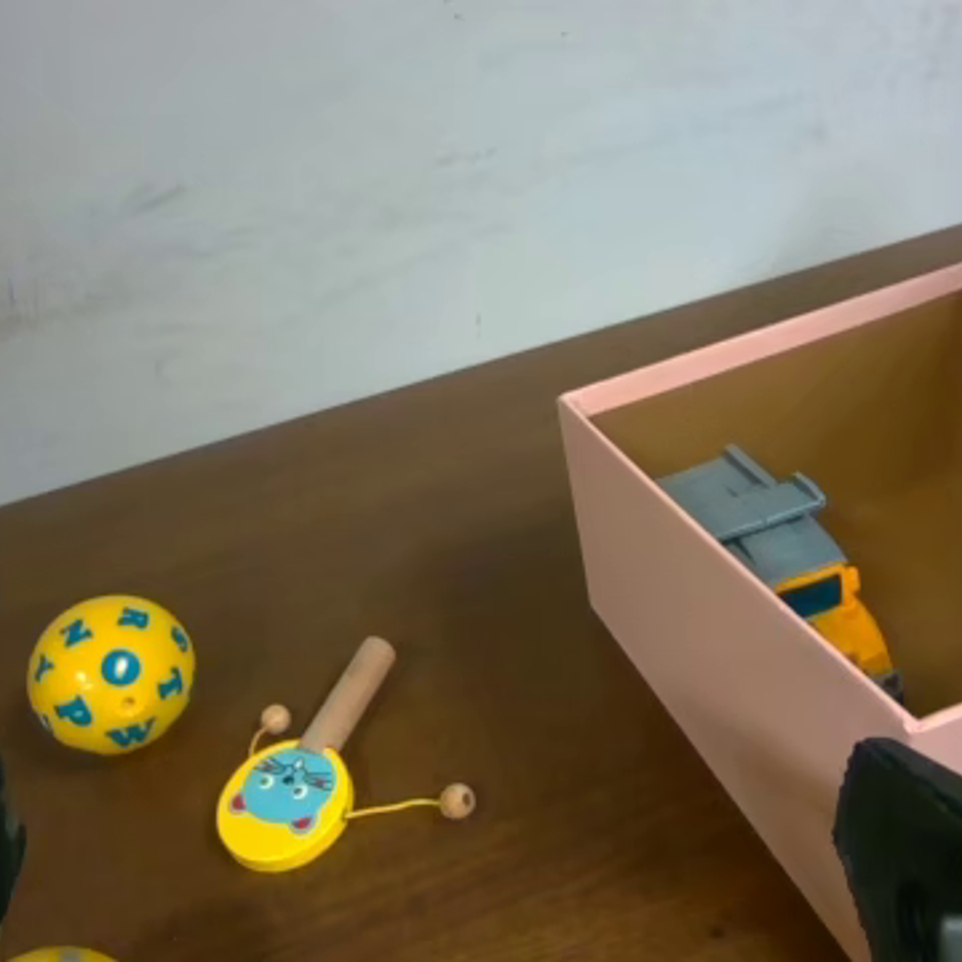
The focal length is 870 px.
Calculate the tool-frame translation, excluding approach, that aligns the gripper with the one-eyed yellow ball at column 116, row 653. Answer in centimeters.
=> left by 12.2; down by 13.2
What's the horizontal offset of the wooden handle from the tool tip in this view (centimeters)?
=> left by 3.2
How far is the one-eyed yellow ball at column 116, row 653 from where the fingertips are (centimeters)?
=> 26.7
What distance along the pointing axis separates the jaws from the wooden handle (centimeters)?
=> 20.3
